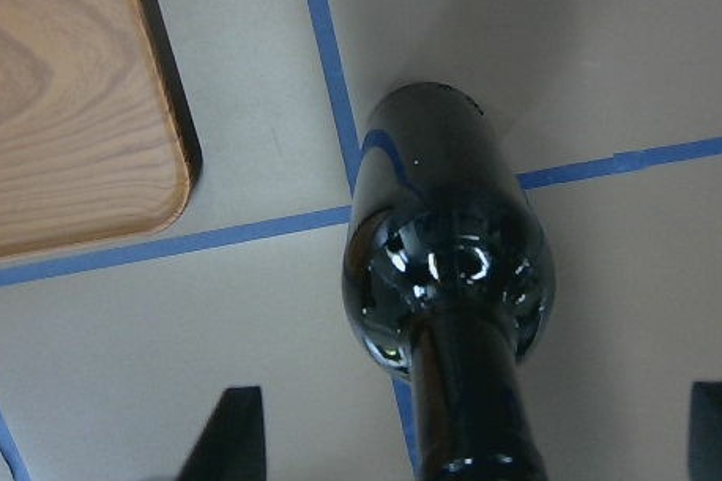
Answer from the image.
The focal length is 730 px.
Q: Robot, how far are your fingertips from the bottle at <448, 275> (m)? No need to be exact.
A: 0.06 m
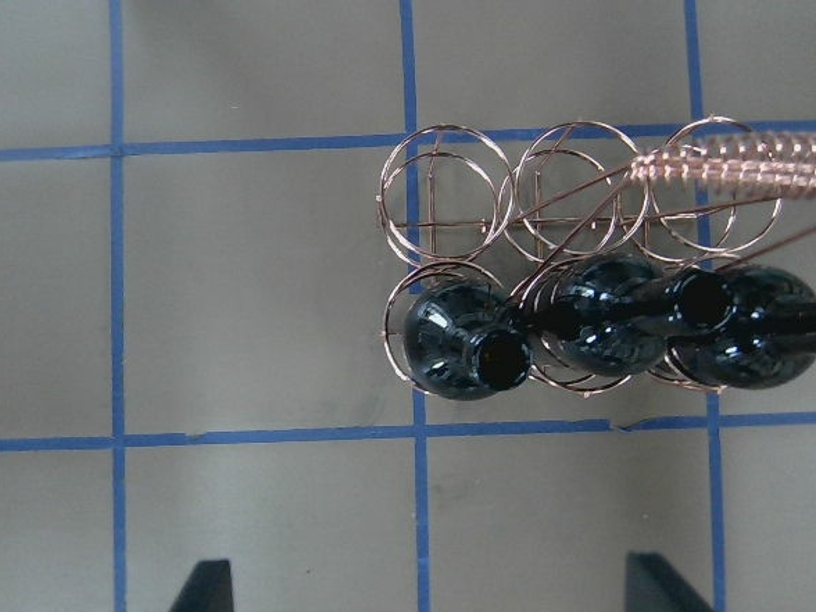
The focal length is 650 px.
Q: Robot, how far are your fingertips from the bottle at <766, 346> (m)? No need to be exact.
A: 0.27 m
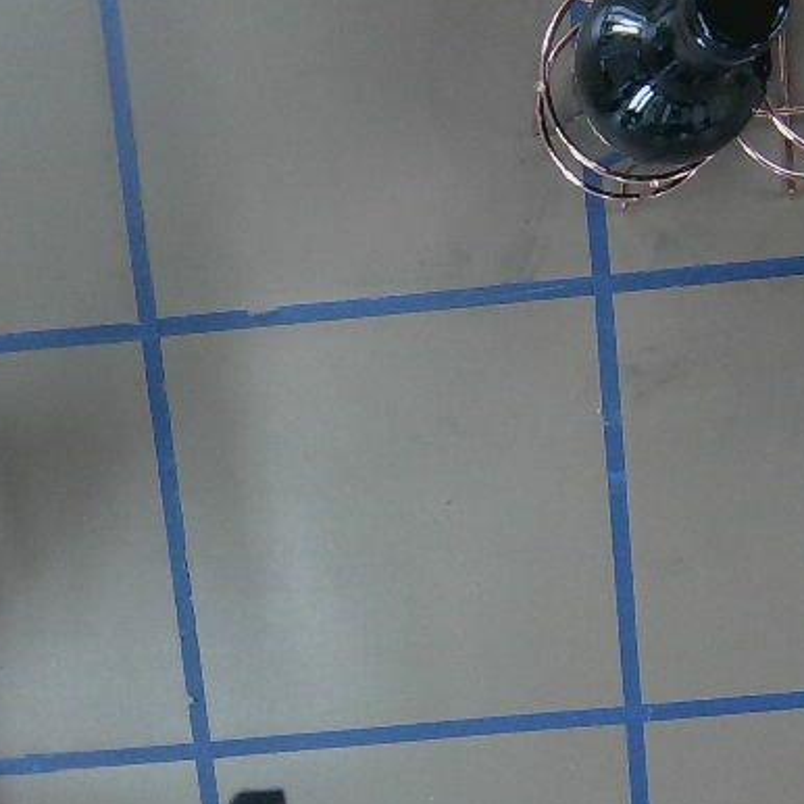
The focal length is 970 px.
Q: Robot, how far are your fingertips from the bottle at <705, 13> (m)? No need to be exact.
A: 0.20 m
